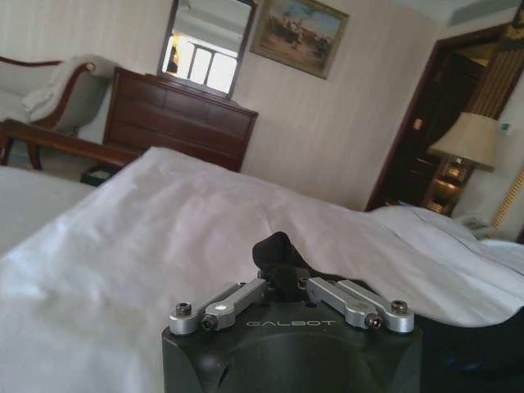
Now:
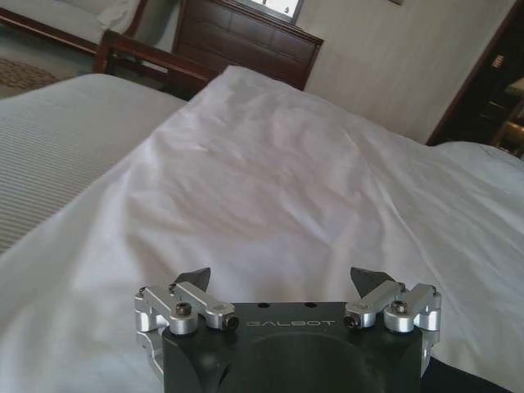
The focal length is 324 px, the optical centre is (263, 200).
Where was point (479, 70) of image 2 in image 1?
[403, 133]
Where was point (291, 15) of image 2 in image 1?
[226, 91]
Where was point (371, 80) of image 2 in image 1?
[309, 146]
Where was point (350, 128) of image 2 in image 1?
[275, 210]
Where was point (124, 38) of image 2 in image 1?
[25, 127]
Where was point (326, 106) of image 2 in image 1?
[252, 186]
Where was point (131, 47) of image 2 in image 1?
[33, 135]
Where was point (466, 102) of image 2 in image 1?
[397, 161]
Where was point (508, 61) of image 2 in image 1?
[426, 124]
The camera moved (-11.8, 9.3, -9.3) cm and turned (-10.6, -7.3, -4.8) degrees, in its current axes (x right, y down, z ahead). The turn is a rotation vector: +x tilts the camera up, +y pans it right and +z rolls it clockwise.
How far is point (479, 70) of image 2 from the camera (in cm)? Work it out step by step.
Match in image 1: (403, 133)
Lens distortion: small
Without the rotation = (403, 133) rotated by (10.6, 7.3, 4.8) degrees = (474, 76)
Disparity in y = 76 − 70 = 6 px, too small to triangulate
Estimated depth ≈ 306.5 cm
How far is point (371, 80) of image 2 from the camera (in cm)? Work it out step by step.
Match in image 1: (309, 146)
Lens distortion: small
Without the rotation = (309, 146) rotated by (10.6, 7.3, 4.8) degrees = (363, 85)
Disparity in x = 363 − 371 = -8 px, too small to triangulate
Estimated depth ≈ 322.1 cm
